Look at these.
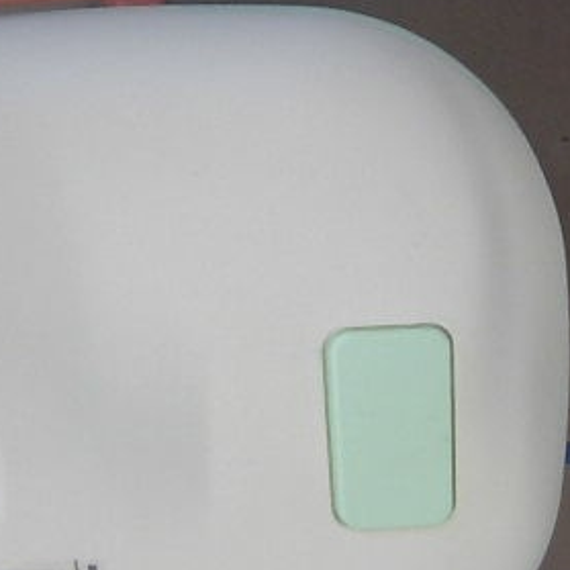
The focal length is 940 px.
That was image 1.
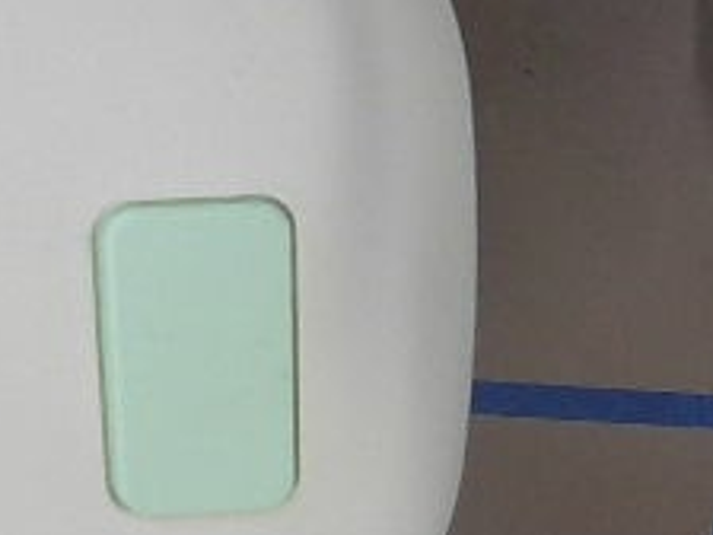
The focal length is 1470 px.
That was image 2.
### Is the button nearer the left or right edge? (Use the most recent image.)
left

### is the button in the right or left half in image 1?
right

